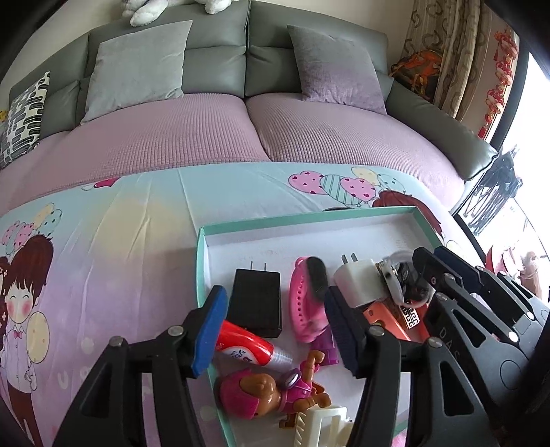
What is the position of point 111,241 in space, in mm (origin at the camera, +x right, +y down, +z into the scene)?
(-191, 5, 194)

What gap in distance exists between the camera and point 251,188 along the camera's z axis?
0.908 feet

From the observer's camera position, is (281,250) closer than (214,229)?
No

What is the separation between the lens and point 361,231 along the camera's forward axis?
0.245m

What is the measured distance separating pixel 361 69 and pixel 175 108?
737mm

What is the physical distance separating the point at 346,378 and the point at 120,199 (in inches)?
13.48

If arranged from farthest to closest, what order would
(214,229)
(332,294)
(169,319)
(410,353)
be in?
1. (214,229)
2. (169,319)
3. (332,294)
4. (410,353)

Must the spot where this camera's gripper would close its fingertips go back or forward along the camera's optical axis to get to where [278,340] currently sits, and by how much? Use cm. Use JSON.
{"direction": "forward", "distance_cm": 3.1}

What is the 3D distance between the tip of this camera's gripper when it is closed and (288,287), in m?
0.066

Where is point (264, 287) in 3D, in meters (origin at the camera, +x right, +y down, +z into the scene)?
(-0.008, 0.040, 0.164)

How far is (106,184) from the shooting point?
0.846 feet

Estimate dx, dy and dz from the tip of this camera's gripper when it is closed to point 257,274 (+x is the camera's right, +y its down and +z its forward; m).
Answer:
(-0.013, -0.004, 0.041)

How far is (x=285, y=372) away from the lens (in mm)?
127

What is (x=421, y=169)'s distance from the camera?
0.469m

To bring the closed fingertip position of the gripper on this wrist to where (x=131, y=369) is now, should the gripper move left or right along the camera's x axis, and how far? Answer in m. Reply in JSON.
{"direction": "left", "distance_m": 0.054}

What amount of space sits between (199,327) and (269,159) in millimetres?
391

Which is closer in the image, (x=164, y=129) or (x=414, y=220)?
(x=414, y=220)

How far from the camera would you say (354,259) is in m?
0.219

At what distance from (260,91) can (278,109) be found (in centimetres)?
27.3

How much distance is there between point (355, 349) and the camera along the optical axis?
0.069 metres

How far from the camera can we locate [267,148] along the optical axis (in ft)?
1.418

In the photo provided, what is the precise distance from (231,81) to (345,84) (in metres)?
0.445

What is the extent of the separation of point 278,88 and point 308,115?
1.077 feet

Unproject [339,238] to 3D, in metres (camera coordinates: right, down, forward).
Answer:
(0.075, 0.002, 0.234)

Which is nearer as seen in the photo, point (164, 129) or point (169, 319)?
point (169, 319)

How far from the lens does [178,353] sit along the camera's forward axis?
66mm

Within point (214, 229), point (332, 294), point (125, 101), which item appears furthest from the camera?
point (125, 101)
